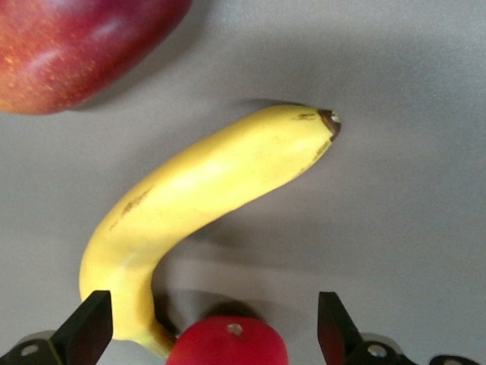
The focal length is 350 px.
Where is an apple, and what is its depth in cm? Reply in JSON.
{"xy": [225, 352], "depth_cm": 18.1}
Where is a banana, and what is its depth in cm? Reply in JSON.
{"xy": [247, 160], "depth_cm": 15.6}
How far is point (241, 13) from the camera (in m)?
0.164
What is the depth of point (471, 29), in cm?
15.8
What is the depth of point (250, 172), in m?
0.158
